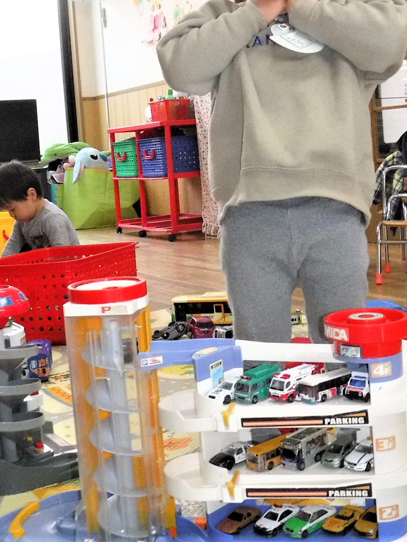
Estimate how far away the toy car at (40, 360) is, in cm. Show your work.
Endpoints: (43, 339), (42, 381)
True span ≈ 10.4 cm
Apparent span = √((43 - 42)² + (381 - 339)²) = 42 px
Focal length ≈ 730 px
Depth = focal length × true span / apparent span = 730 × 10.4 / 42 = 180.8 cm
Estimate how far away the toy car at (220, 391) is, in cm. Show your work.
Endpoints: (213, 400), (238, 377)
True span ≈ 4.0 cm
Apparent span = √((238 - 213)² + (400 - 377)²) = 34 px
Depth = focal length × true span / apparent span = 730 × 4.0 / 34 = 85.9 cm
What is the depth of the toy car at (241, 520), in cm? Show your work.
Endpoints: (220, 531), (256, 507)
True span ≈ 5.5 cm
Apparent span = √((256 - 220)² + (531 - 507)²) = 43 px
Depth = focal length × true span / apparent span = 730 × 5.5 / 43 = 93.4 cm
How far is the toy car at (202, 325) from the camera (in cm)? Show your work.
Endpoints: (188, 326), (214, 326)
True span ≈ 6.7 cm
Apparent span = 214 - 188 = 26 px
Depth = focal length × true span / apparent span = 730 × 6.7 / 26 = 188.1 cm
